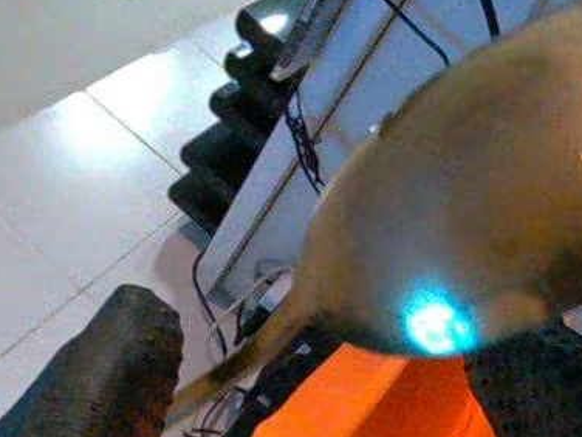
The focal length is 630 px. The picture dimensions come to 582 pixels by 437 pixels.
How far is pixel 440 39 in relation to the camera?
52.7cm

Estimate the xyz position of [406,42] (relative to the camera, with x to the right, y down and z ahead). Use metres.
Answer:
(0.100, -0.151, 0.548)

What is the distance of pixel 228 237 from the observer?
0.860 metres

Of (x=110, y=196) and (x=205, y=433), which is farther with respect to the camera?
(x=110, y=196)

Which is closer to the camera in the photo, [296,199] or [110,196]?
[296,199]

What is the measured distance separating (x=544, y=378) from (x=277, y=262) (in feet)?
2.543

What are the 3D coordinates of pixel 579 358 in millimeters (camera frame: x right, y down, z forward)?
(36, 17, 75)

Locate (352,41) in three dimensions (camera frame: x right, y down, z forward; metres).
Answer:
(0.055, -0.158, 0.568)

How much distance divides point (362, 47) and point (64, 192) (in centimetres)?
58.8

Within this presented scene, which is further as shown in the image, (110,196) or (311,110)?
(110,196)

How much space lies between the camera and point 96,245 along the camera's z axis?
3.075ft

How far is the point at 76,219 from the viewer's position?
0.948 metres

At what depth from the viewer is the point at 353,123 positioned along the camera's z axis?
0.634 metres

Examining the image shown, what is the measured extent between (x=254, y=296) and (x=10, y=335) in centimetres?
33.3

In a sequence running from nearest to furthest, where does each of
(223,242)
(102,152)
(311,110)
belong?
(311,110) → (223,242) → (102,152)

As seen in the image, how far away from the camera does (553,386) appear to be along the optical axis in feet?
0.247

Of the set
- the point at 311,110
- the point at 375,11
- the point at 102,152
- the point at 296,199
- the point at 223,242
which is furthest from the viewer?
the point at 102,152

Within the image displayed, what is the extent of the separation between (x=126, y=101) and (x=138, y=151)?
0.356ft

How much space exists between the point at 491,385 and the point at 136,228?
93.3 centimetres

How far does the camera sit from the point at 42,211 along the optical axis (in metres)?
0.934

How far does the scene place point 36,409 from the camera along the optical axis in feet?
0.216

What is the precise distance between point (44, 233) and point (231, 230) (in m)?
0.293

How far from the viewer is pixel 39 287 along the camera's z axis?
2.851 feet
